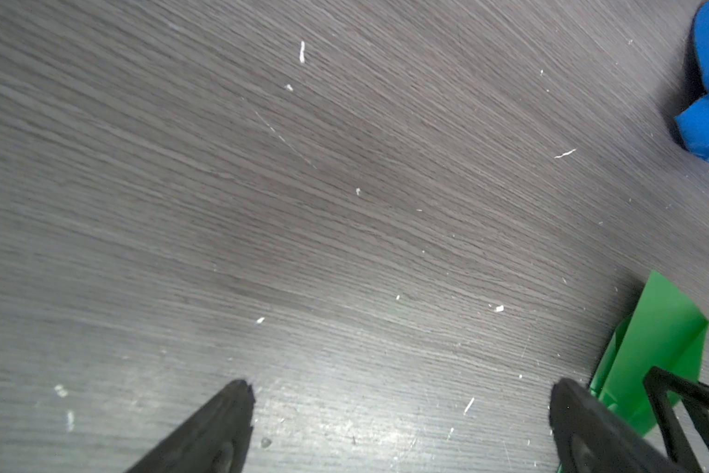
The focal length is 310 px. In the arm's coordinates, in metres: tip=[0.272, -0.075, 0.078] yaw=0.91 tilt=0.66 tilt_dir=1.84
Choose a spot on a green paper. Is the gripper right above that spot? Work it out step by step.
Green paper: at (658, 336)
Spot straight below the gripper: (337, 337)
Offset right in the image ≈ 0.255 m
Offset up in the image ≈ -0.028 m
Image right, in the arm's axes = (cos(yaw), sin(yaw)) = (cos(0.91), sin(0.91)) = (0.614, 0.790)
Image up, in the arm's axes = (-sin(yaw), cos(yaw)) = (-0.790, 0.614)
Move = offset right × image right + offset up × image up = 0.255 × (0.614, 0.790) + (-0.028) × (-0.790, 0.614) = (0.179, 0.184) m
Goal = tip + move = (0.272, -0.075) + (0.179, 0.184) = (0.451, 0.109) m
Length of the move = √(0.179² + 0.184²) = 0.257 m
Lined up (within 0.02 m)? 0.257 ≥ 0.02, so no
